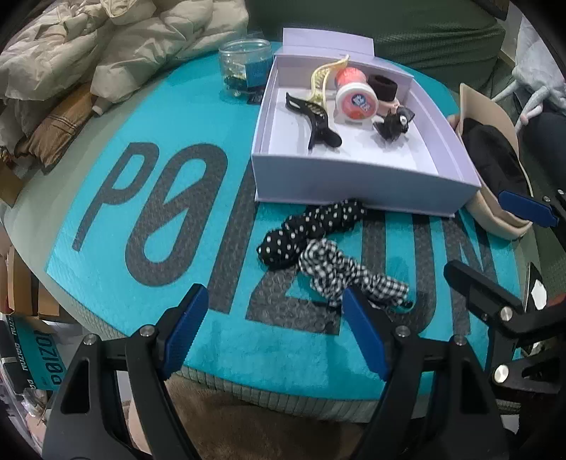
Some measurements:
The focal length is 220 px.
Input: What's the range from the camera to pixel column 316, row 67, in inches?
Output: 9.9 inches
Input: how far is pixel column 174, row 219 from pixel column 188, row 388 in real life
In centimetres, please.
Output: 16.0 centimetres
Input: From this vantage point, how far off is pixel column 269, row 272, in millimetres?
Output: 175 millimetres
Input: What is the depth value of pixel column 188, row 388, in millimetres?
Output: 139 millimetres
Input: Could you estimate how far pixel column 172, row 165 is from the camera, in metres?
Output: 0.229 metres
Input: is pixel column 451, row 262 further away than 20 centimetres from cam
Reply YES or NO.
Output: NO
